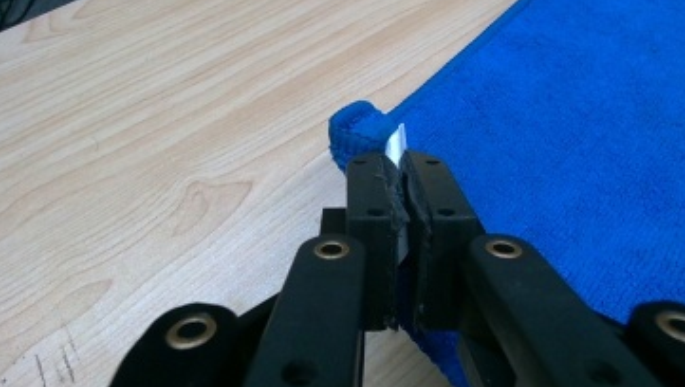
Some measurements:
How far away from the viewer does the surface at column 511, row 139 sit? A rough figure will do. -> ~0.18m
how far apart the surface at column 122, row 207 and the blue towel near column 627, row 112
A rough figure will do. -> ~0.23m
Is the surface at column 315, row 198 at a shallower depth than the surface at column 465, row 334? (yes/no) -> No
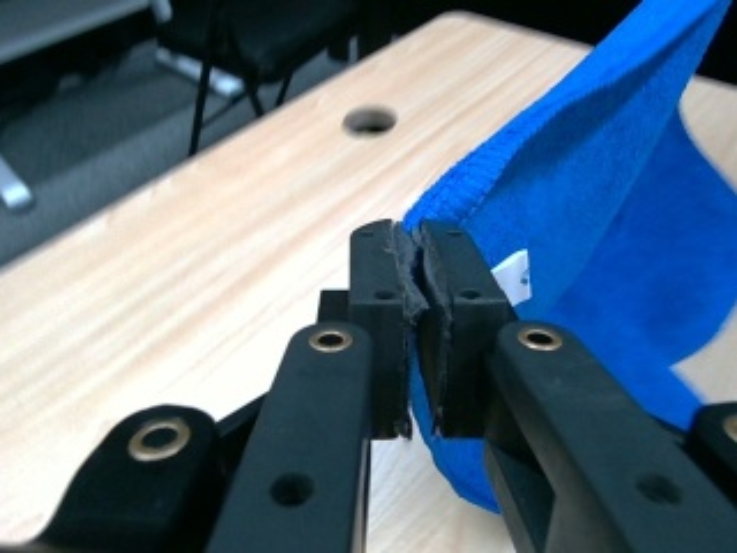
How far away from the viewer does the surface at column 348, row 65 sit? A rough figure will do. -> ~1.79m
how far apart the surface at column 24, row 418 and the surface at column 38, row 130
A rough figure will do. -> ~1.84m
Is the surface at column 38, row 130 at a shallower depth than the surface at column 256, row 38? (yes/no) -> No
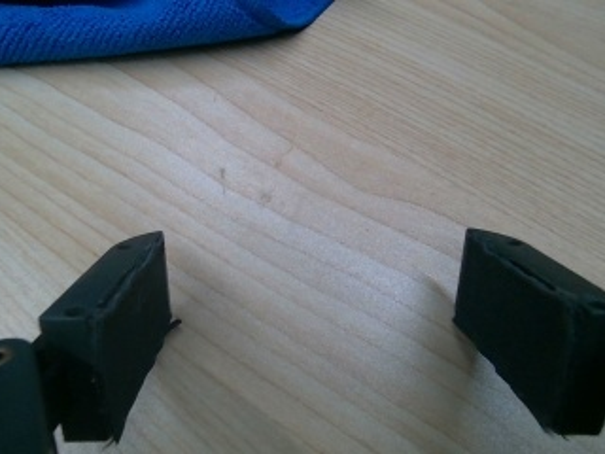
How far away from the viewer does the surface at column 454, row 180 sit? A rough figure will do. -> ~0.13m
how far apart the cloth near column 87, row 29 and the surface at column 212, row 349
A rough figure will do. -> ~0.12m
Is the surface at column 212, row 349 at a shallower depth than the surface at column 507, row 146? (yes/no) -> Yes
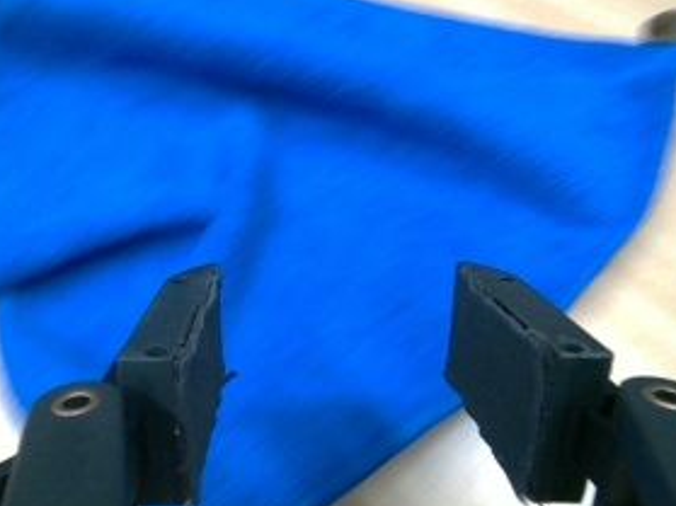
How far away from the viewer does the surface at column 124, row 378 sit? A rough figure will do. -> ~0.07m
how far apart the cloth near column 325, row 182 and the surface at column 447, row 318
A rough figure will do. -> ~0.07m
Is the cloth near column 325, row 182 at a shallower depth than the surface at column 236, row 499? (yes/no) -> No
